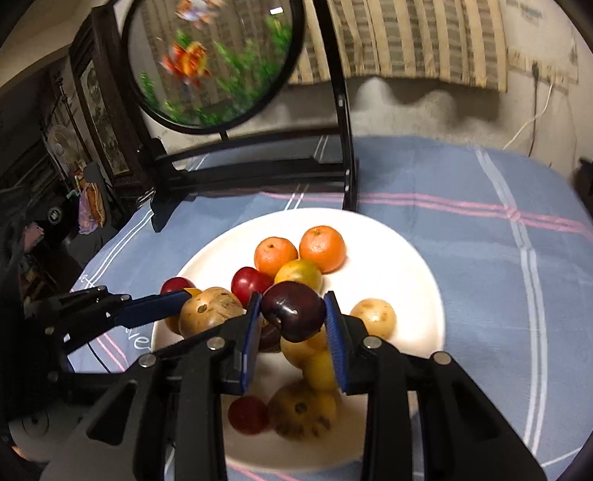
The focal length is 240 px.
[request] For this image, determine the depth of the point at (217, 182). Round it.
[reply] approx. 15 inches
[request] Order the point at (354, 84) and the dark plum at (294, 311) by distance to the camera: which is closest?
[reply] the dark plum at (294, 311)
[request] So how far away from us is the point at (284, 125) in this picture? Round it.
[reply] approx. 38 inches
[request] Need the farther of the point at (336, 257) and the point at (135, 256) from the camera.
[reply] the point at (135, 256)
